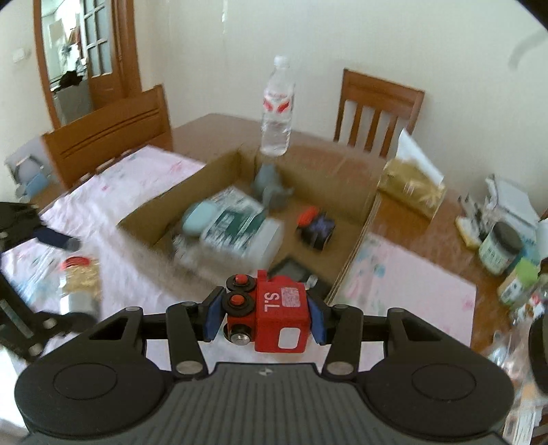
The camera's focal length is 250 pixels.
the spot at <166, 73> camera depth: 60.1 in
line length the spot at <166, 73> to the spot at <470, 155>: 79.5 in
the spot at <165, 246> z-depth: 13.3 in
